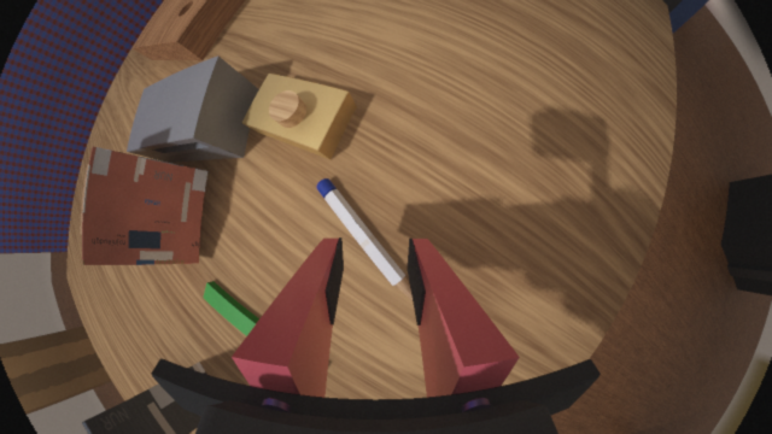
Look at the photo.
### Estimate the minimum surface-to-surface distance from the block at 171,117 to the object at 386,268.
7 centimeters

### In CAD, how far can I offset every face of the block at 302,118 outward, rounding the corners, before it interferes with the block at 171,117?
1 centimeter

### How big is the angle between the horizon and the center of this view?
82 degrees

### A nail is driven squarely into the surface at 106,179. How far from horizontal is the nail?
16 degrees

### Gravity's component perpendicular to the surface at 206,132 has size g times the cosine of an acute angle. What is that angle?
90 degrees

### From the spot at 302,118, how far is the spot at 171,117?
9 centimeters

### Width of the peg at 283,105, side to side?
2 centimeters

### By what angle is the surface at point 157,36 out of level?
0 degrees

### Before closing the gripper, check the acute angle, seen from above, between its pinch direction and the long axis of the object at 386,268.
50 degrees

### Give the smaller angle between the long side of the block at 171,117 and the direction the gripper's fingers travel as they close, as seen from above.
4 degrees

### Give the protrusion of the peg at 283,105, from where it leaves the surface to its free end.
1 centimeter

